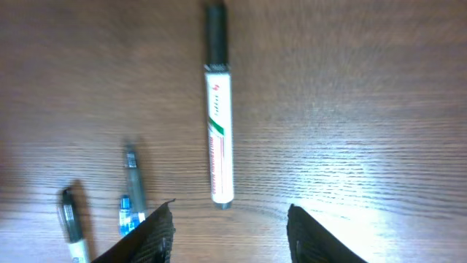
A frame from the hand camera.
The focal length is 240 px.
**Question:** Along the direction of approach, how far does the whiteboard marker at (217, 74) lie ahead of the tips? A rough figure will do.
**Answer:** roughly 3 in

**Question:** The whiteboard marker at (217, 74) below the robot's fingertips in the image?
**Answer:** no

